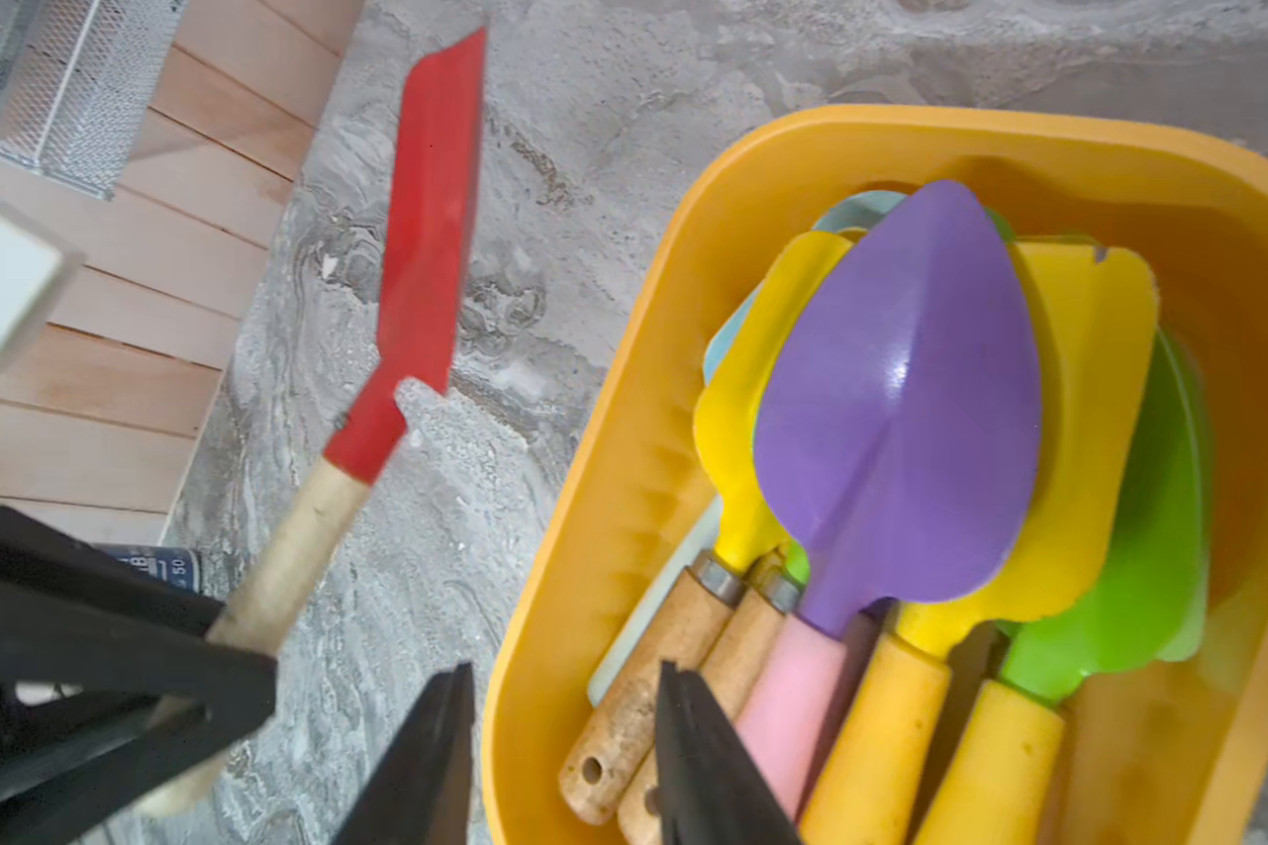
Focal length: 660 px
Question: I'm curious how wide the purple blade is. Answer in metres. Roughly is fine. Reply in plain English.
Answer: Close to 0.08 meters.

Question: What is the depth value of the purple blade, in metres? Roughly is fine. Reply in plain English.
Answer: 0.18 meters, roughly.

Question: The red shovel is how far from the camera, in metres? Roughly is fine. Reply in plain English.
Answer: About 0.16 meters.

